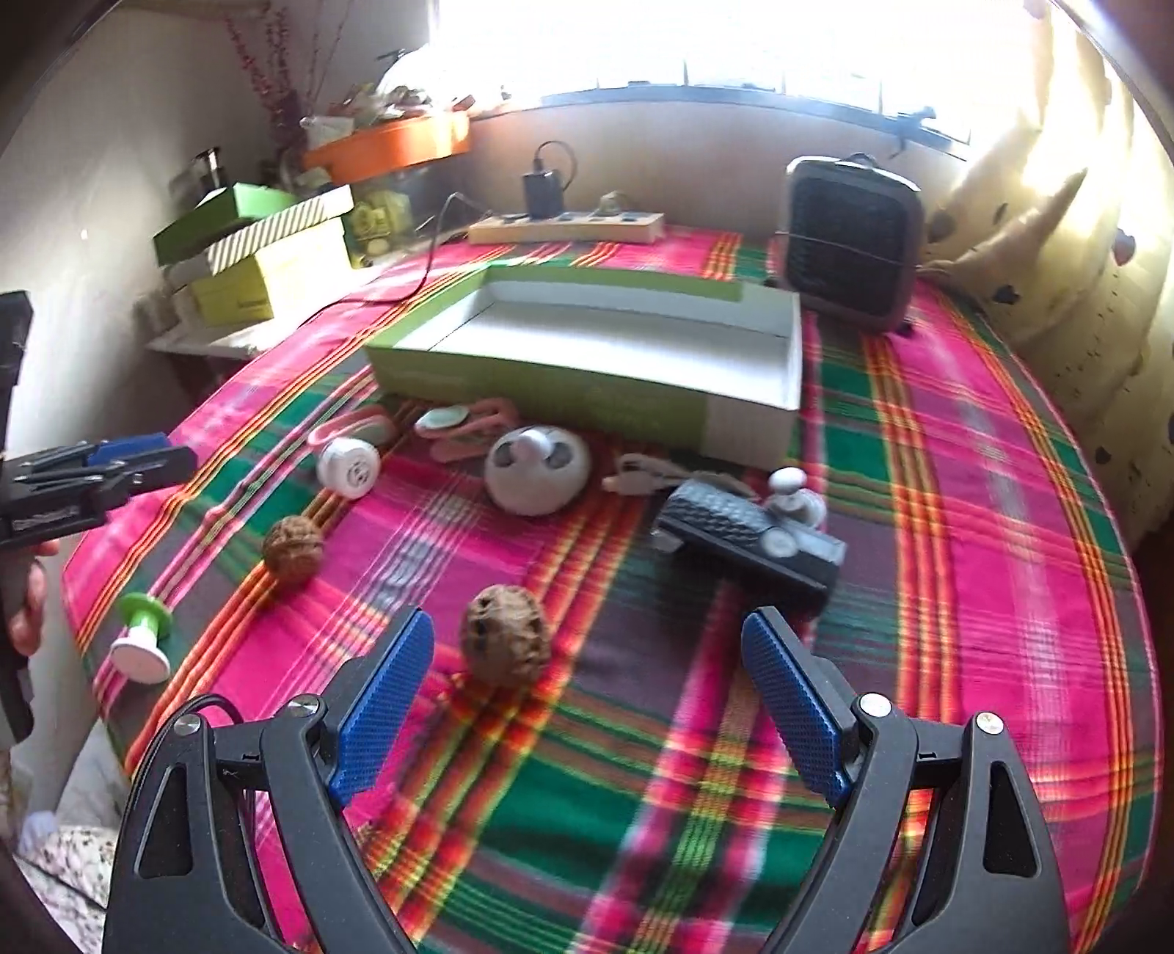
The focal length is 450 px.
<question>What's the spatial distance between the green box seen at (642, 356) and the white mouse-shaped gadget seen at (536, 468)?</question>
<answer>around 12.9 cm</answer>
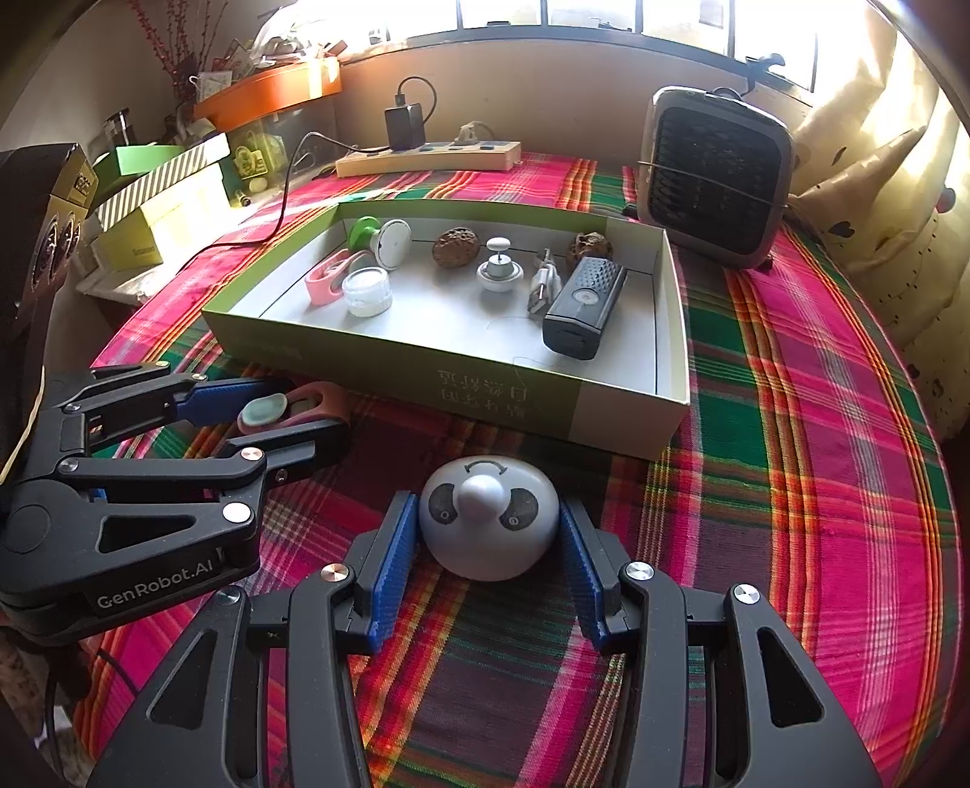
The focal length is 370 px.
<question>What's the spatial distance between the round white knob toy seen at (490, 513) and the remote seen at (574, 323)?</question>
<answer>around 9.1 cm</answer>
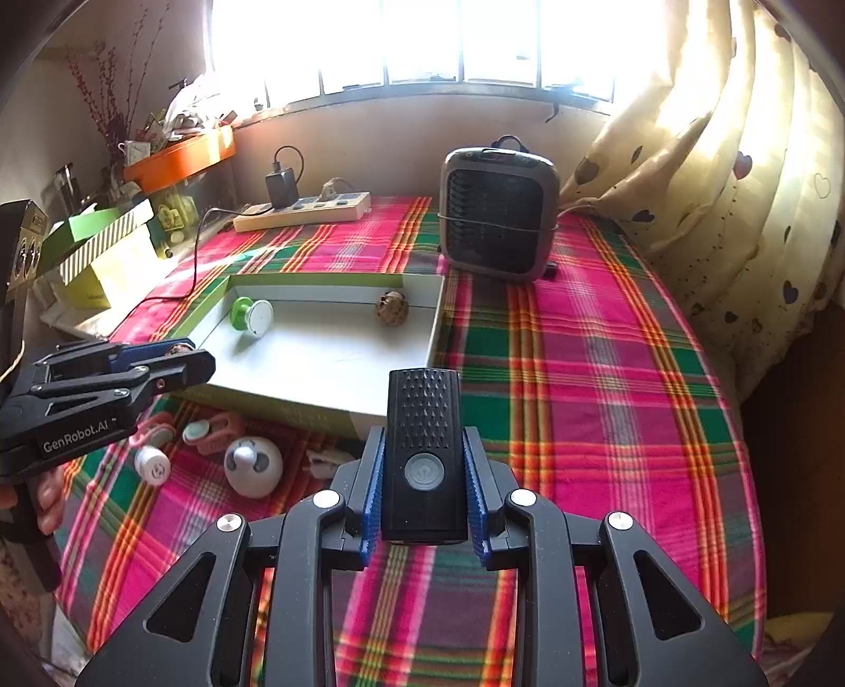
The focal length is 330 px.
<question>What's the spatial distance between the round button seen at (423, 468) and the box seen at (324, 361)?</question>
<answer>around 18.0 cm</answer>
